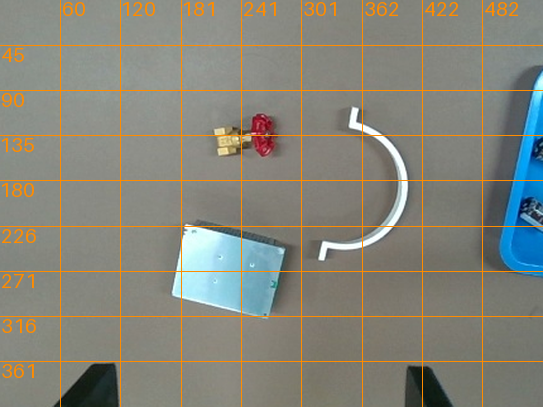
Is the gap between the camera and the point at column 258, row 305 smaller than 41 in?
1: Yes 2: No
1
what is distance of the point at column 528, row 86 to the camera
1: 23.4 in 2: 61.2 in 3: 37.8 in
1
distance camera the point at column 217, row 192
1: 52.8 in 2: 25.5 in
2
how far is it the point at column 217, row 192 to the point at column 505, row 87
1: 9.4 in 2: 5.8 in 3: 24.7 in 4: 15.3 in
4
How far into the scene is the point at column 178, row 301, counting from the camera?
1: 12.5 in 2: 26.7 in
2
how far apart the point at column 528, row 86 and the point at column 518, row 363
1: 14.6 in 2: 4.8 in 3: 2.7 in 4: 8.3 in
1
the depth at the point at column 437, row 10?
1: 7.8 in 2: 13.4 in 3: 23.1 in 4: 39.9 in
3
